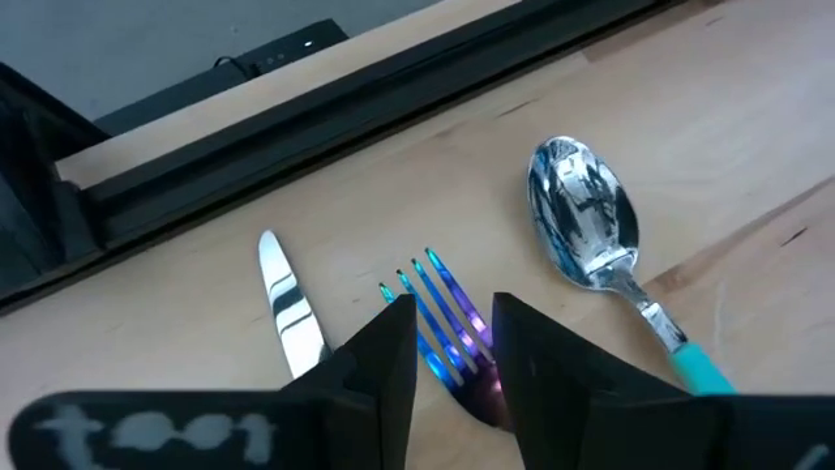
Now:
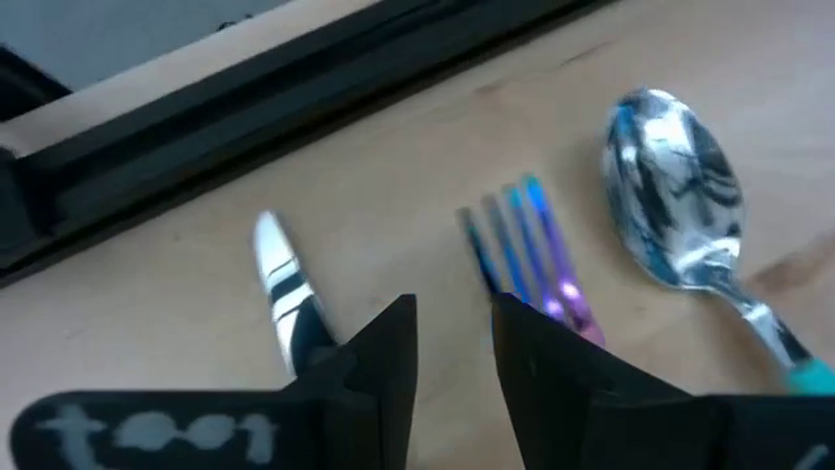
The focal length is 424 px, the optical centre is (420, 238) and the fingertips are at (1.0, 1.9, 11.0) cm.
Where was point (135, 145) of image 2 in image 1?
[171, 179]
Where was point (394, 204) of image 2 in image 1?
[371, 223]
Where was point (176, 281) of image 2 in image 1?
[195, 287]
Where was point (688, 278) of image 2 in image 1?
[596, 281]
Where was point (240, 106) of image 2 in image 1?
[255, 148]
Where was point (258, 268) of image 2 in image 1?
[262, 277]
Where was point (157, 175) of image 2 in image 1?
[186, 202]
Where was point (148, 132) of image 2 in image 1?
[182, 168]
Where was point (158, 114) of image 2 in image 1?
[193, 153]
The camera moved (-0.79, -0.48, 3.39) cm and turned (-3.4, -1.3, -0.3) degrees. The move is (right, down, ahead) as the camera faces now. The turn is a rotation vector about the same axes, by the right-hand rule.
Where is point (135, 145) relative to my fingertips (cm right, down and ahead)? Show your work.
Same point in image 1: (171, 179)
Lens distortion: small
With the camera's turn undone = (171, 179) rotated by (3.4, 1.3, 0.3) degrees = (182, 153)
Disparity in x = 182 - 135 = 47 px
Pixels from centre = 182 - 420 = -238 px
Depth = (focal length * move right - pixels from centre * move ahead) / disparity = (424 * (-0.79) - (-238) * 3.39) / 47 = (-334.96 - (-806.82)) / 47 = 471.86 / 47 = 10.0 cm
Right of the camera = (x - centre x) * depth / focal length = (135 - 420) * 10.0 / 424 = -6.7 cm
Down from the camera = (y - centre y) * depth / focal length = (145 - 238) * 10.0 / 424 = -2.2 cm
Offset = (right, down, depth) - fingertips = (-6.7, -2.2, 10.0) - (1.0, 1.9, 11.0) = (-7.7, -4.1, -1.0) cm
Would closing now pinch that exact spot? no
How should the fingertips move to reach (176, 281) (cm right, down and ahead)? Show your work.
Same point in image 1: (195, 287)
Lens distortion: small
With the camera's turn undone = (195, 287) rotated by (3.4, 1.3, 0.3) degrees = (208, 260)
Disparity in x = 208 - 176 = 32 px
Pixels from centre = 208 - 420 = -212 px
Depth = (focal length * move right - pixels from centre * move ahead) / disparity = (424 * (-0.79) - (-212) * 3.39) / 32 = (-334.96 - (-718.68)) / 32 = 383.72 / 32 = 12.0 cm
Right of the camera = (x - centre x) * depth / focal length = (176 - 420) * 12.0 / 424 = -6.9 cm
Down from the camera = (y - centre y) * depth / focal length = (281 - 238) * 12.0 / 424 = 1.2 cm
Offset = (right, down, depth) - fingertips = (-6.9, 1.2, 12.0) - (1.0, 1.9, 11.0) = (-7.9, -0.7, 1.0) cm
Would closing now pinch that exact spot? no
